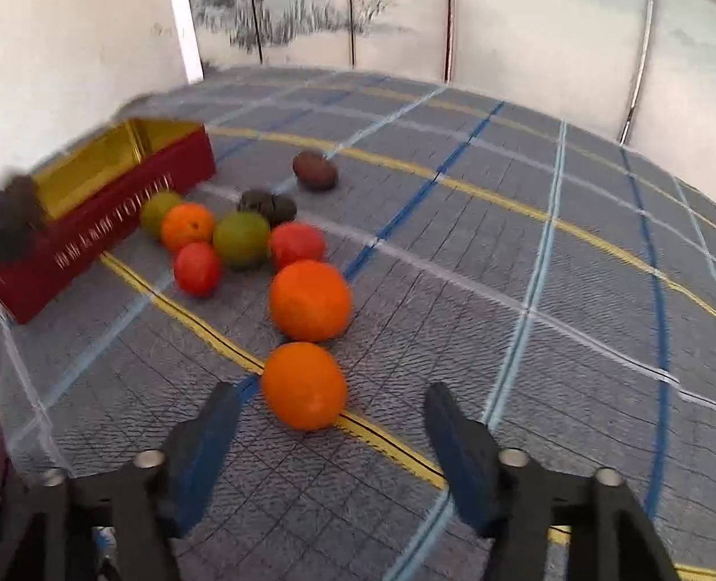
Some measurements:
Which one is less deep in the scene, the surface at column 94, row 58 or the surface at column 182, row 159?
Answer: the surface at column 182, row 159
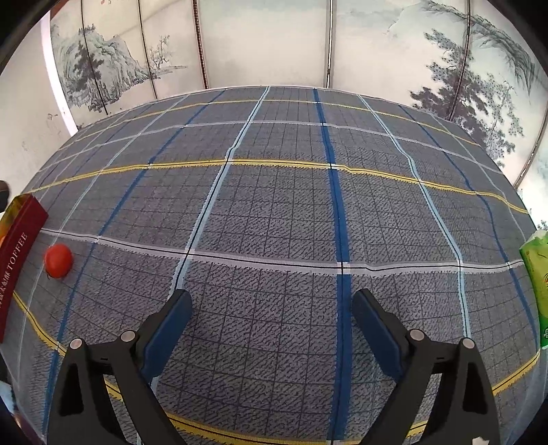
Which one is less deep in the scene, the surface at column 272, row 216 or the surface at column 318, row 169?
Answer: the surface at column 272, row 216
